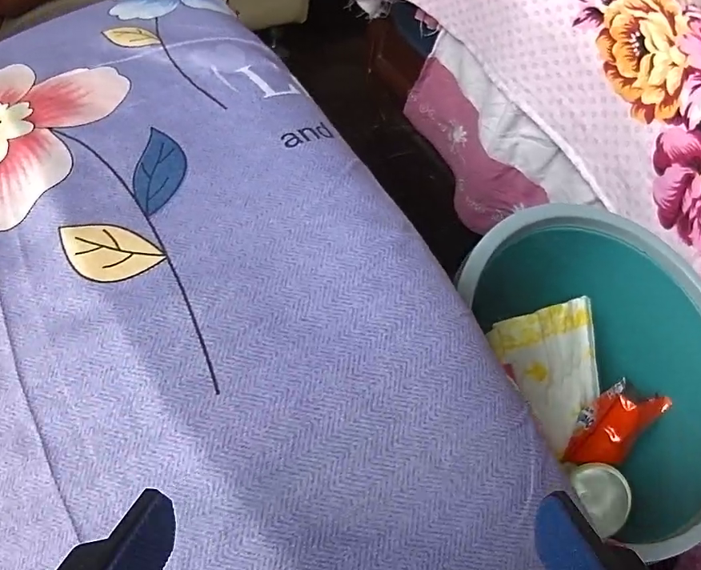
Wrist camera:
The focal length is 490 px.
1. Would pixel x=307, y=408 be farther from the viewpoint than pixel x=66, y=565?
yes
2. The large purple flowered cushion at x=126, y=367 is less than 8.2 cm from camera, true?
no
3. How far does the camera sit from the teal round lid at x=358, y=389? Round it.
can't see any teal round lid
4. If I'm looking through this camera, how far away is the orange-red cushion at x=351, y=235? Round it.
not found
5. How far does pixel x=8, y=375 lie from the point of view of this shot? Round it.
16 cm
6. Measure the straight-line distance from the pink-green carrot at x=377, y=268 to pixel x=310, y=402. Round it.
can't see any pink-green carrot
